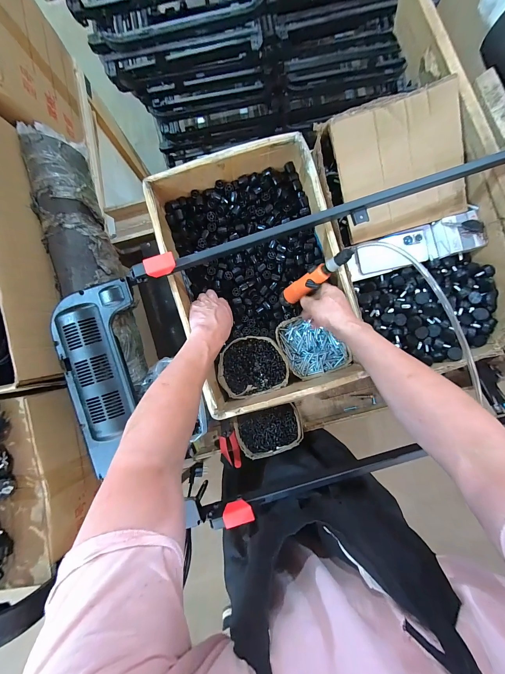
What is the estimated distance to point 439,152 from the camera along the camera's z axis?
22.10 inches

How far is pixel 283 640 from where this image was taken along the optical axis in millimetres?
227

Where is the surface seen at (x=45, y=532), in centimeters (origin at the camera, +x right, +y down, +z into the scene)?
(-37.3, 35.2, 47.8)

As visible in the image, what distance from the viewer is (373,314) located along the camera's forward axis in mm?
606

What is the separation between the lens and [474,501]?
0.30 m

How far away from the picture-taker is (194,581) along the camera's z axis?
0.78 m

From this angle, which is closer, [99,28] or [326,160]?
[326,160]

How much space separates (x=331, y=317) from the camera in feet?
1.58

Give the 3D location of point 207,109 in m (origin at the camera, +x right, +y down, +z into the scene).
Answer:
(-0.175, -0.891, 1.036)

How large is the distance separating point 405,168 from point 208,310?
534 millimetres

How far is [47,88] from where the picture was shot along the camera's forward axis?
0.61 m

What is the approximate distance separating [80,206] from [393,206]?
2.239 feet

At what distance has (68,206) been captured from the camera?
1.803ft

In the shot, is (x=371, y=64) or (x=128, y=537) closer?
(x=128, y=537)

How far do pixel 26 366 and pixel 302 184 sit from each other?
0.67 meters

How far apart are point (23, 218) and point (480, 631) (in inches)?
33.02

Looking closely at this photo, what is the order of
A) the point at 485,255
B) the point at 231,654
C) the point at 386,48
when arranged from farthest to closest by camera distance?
the point at 386,48 → the point at 485,255 → the point at 231,654

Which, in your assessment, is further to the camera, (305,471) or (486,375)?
(486,375)

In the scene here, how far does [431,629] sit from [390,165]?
732 millimetres

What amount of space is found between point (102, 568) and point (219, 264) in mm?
572

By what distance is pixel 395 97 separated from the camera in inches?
22.12

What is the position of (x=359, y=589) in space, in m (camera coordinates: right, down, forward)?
(0.108, 0.255, 0.268)

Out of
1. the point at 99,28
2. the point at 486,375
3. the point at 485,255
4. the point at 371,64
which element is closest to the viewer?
the point at 485,255
